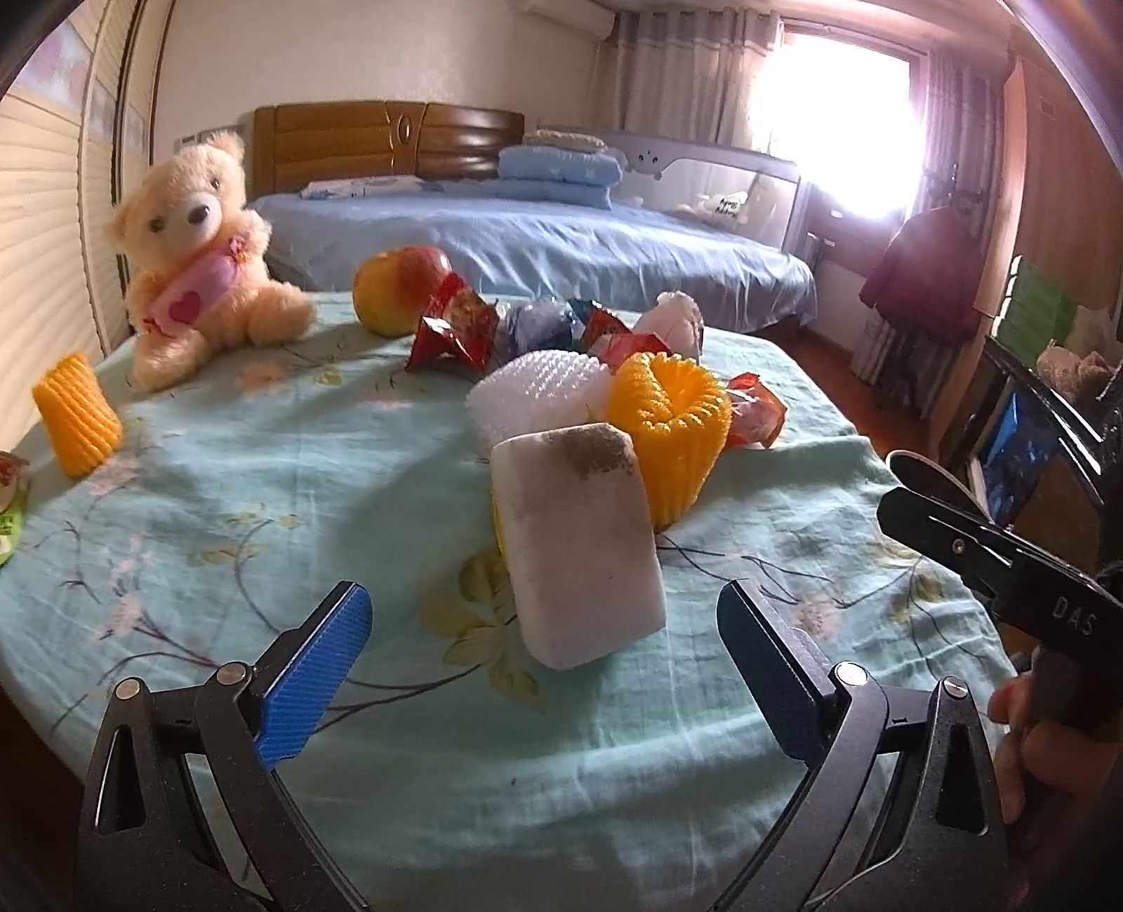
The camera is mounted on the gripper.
Can you tell me if the dirty white sponge block seen at <570, 501> is too wide for a gripper that opens to 10 centimetres? no
does moving the apple to the dirty white sponge block seen at <570, 501> mean bringing it closer to the camera or farther from the camera? closer
Which way, left or right, should the teddy bear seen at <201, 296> be dragged across the image to reach the dirty white sponge block seen at <570, 501>? right
Please say whether the apple appears left or right of the dirty white sponge block seen at <570, 501> in the photo. left
in terms of distance from the camera, is the dirty white sponge block seen at <570, 501> farther or closer than the teddy bear? closer
With respect to the image's vertical axis, is the red wrapper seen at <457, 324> displaced down or up from the dirty white sponge block seen at <570, 501>? up
depth check: moving the dirty white sponge block seen at <570, 501> to the red wrapper, does it go closer to the camera or farther from it? farther
